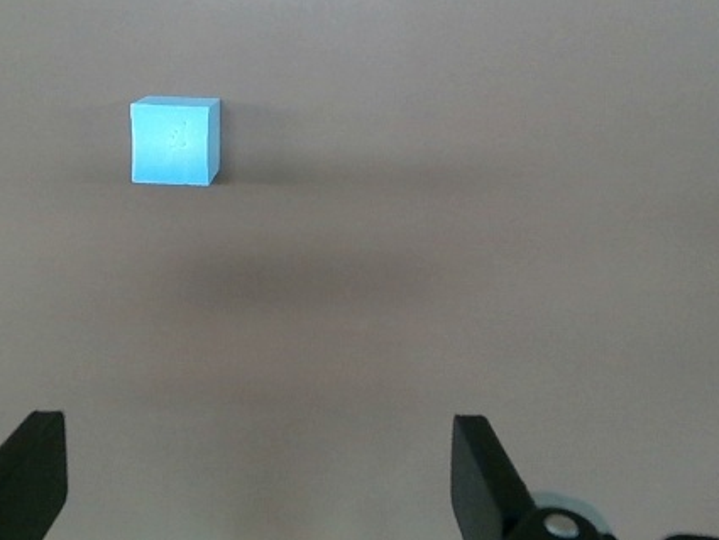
> How deep is the blue block relative to the fingertips, in the gripper's pointing direction in metres?
0.342 m.
> Does the end effector need a leftward or rightward shift to align with the blue block?
Left.
